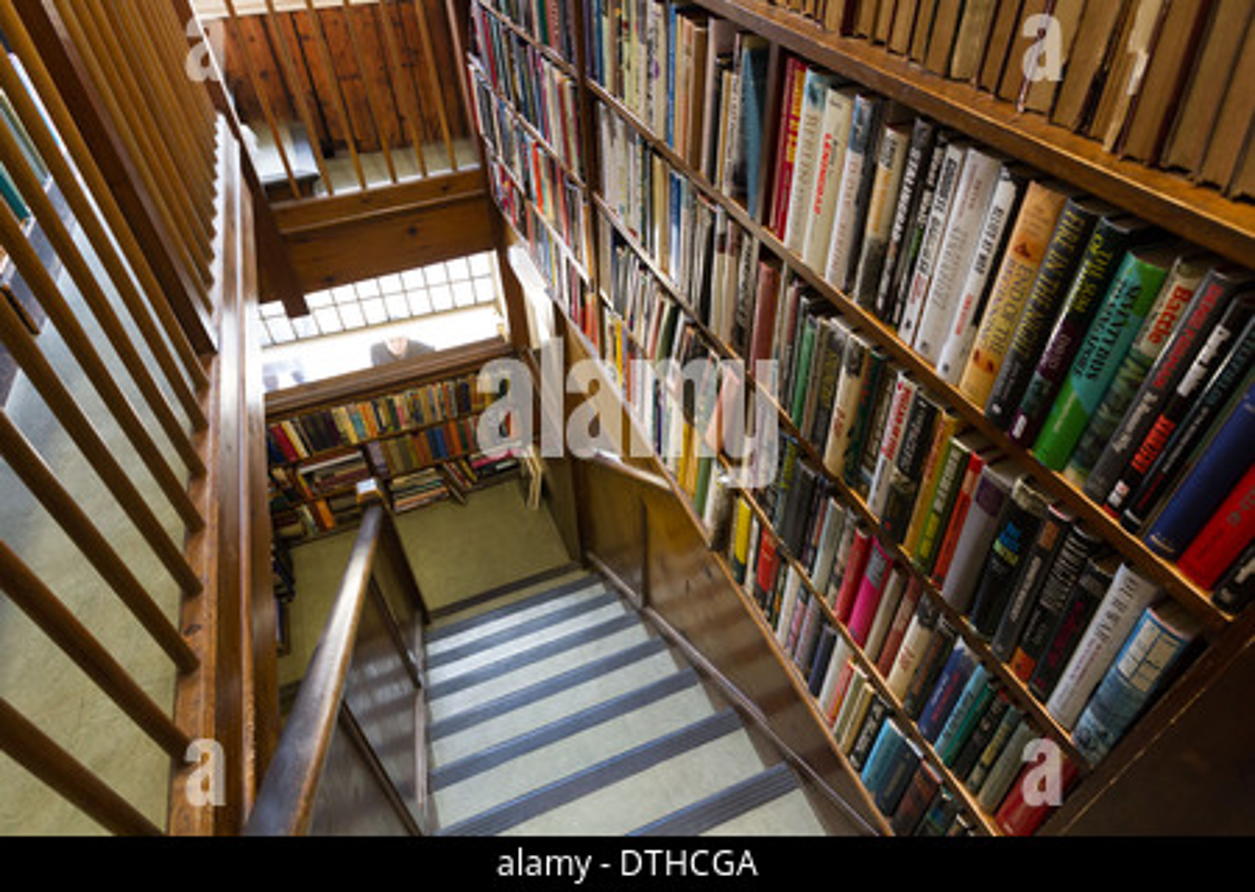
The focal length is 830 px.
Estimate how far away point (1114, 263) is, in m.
0.78
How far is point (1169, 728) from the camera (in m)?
0.84
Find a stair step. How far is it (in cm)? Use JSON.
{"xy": [601, 781], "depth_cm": 188.7}
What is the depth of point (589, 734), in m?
2.10
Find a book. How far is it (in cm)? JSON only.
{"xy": [1075, 321], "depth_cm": 82.5}
